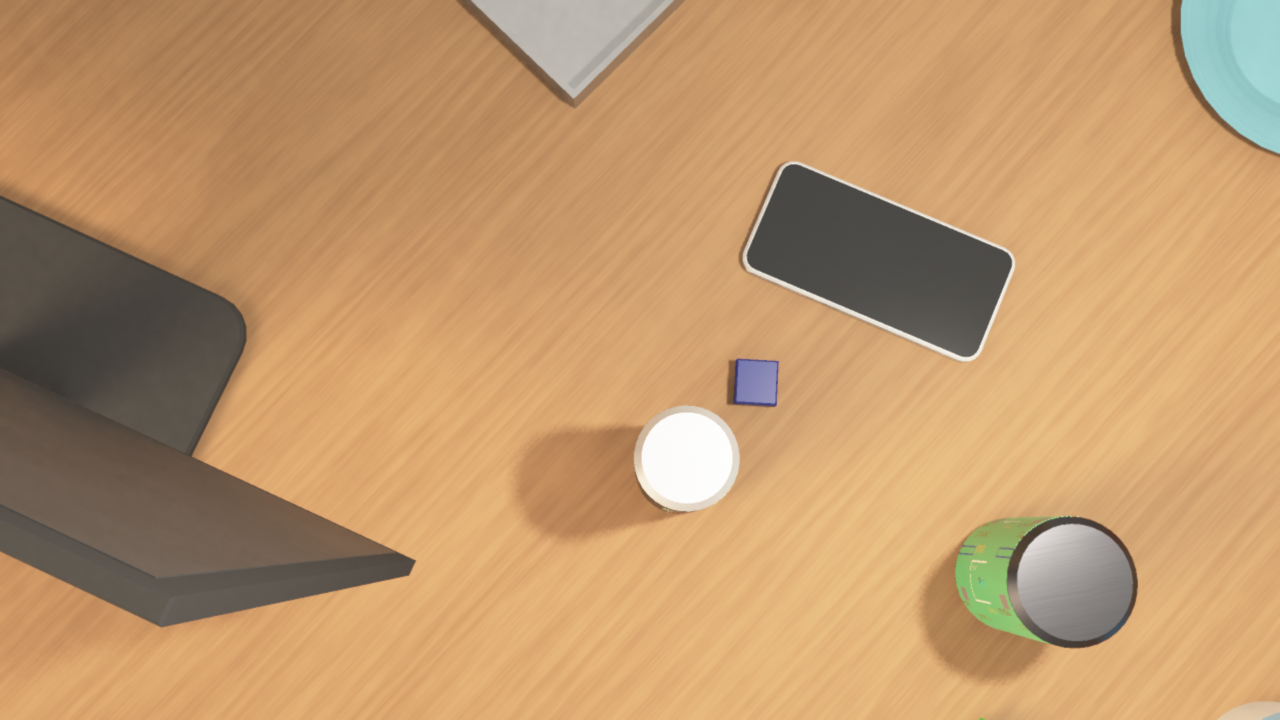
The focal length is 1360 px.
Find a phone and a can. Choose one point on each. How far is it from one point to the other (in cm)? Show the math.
Phone: pixel (879, 261), depth ~ 81.7 cm
Can: pixel (1048, 579), depth ~ 68.1 cm
Gap across the image ~ 18.0 cm
Depth gap = 81.7 - 68.1 = 13.6 cm
Total distance = sqrt(gap across the image**2 + depth gap**2) = sqrt(18.0**2 + 13.6**2) = 22.6 cm
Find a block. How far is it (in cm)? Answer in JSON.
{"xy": [756, 382], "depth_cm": 80.3}
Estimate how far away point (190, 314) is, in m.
0.81
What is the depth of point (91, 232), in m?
0.83
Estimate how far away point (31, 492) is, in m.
0.36
